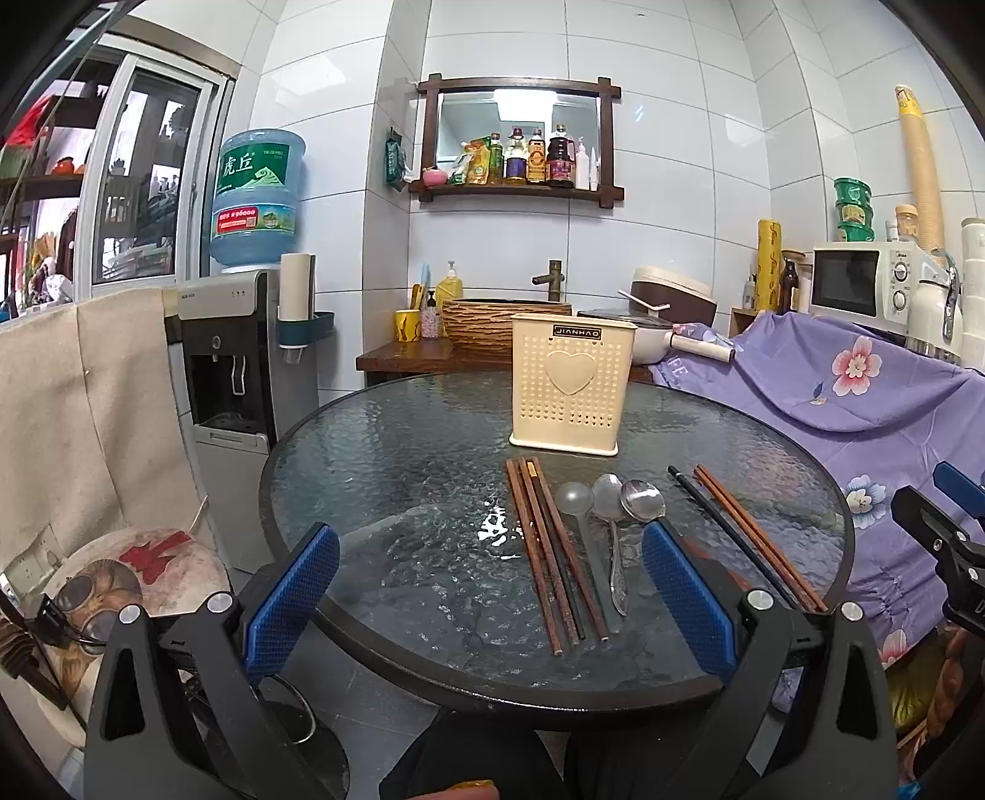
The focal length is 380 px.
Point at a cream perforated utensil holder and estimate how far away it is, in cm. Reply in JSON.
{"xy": [569, 362], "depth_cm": 41.4}
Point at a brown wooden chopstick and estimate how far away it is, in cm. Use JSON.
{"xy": [511, 468], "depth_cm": 39.8}
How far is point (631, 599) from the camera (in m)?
0.222
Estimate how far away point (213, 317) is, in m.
0.744
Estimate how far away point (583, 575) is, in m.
0.244
